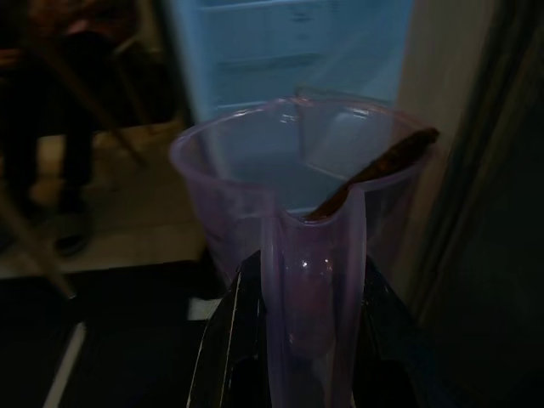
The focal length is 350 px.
Prompt: Tell me how far it is between the spot at pixel column 227, row 349 and the spot at pixel column 286, row 376. Answer in cm.
Response: around 3.2 cm

Prompt: The spot at pixel column 69, row 87: less than 210 cm from camera? Answer yes or no.
Response: yes

Prompt: Would the spot at pixel column 286, row 376 be more than 4 cm from the camera in this shot? Answer yes or no.
Response: yes

Prompt: What's the distance from my viewpoint to the spot at pixel column 331, row 294, in cm?
Response: around 8.2 cm

